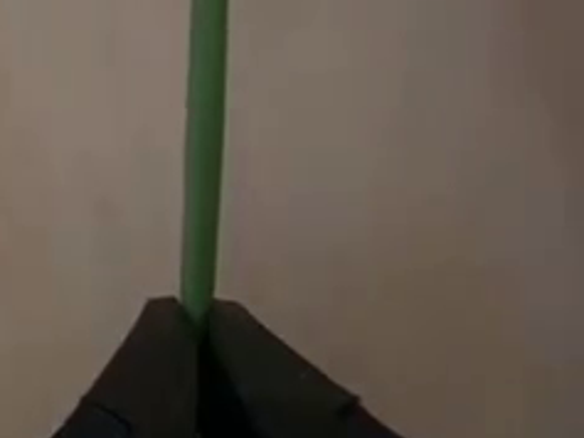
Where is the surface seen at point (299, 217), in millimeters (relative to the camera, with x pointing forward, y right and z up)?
(136, 1, 0)

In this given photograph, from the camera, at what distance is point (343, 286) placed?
0.135 meters

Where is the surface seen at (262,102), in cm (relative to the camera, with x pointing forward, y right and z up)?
(13.8, -0.6, 2.0)

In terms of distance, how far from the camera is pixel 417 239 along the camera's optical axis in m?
0.135

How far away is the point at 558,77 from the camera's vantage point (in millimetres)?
137

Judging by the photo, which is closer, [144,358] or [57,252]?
[144,358]

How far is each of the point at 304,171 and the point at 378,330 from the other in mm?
29

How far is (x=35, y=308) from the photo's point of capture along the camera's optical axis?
13.5 cm

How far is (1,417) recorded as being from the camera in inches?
5.26

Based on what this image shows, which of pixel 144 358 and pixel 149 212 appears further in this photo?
pixel 149 212

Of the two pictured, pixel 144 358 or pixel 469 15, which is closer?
pixel 144 358

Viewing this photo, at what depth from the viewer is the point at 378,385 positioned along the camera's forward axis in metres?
0.133

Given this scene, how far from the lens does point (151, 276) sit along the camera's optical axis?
13.6 cm

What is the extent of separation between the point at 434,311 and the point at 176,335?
0.055m

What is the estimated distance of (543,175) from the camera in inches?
5.33

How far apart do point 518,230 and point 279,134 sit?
41mm

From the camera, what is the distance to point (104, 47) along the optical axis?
14.0cm

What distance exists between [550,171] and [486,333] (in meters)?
0.028

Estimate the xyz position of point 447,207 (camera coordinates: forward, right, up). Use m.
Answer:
(0.135, 0.024, 0.002)

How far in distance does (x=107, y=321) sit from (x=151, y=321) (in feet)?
0.136
